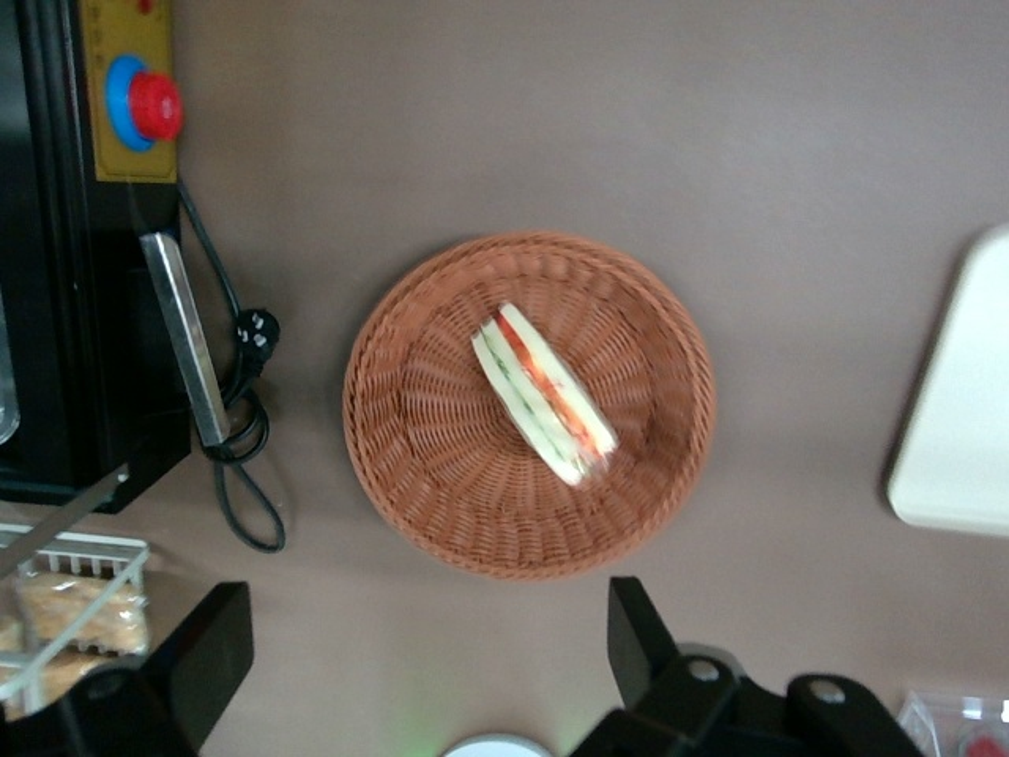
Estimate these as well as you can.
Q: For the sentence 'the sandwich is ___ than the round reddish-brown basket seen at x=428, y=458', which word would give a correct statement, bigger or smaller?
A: smaller
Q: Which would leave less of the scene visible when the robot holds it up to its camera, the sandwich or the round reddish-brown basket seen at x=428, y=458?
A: the round reddish-brown basket
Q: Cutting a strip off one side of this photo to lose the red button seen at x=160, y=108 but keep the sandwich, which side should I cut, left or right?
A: left
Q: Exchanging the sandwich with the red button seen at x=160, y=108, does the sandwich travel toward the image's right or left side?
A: left
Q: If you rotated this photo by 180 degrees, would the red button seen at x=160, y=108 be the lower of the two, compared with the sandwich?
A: yes
